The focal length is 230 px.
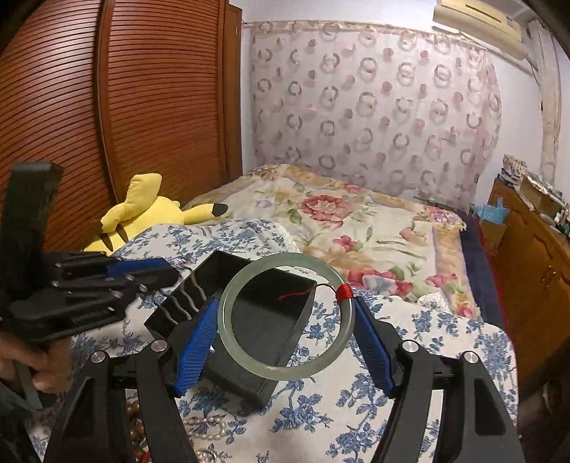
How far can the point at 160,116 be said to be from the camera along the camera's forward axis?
0.799 metres

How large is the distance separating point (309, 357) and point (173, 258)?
0.851 feet

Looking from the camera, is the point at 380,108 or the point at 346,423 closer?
the point at 346,423

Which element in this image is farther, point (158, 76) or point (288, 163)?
point (288, 163)

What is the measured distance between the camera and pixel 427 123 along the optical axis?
4.723 feet

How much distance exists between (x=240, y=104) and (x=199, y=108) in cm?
110.9

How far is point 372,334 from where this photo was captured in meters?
0.081

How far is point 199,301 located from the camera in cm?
24.8

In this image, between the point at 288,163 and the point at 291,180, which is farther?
the point at 288,163

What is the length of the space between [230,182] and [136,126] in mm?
660

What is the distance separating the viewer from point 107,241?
504mm

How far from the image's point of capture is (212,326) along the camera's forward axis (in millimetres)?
99

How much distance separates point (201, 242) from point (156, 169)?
73.2 centimetres

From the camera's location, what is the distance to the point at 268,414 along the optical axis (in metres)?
0.156

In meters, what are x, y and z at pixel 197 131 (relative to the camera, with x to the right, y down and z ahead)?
(-0.453, -0.529, 1.047)

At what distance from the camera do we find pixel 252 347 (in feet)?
0.712

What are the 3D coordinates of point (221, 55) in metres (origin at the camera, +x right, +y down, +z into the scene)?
(-0.349, -0.989, 0.945)

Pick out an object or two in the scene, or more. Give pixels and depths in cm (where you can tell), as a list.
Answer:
- red thread wrap [344,292]
- pearl necklace [208,429]
- pale green jade bangle [226,319]
- black box [245,374]
- blue-flowered cloth [341,411]: 15.6 cm
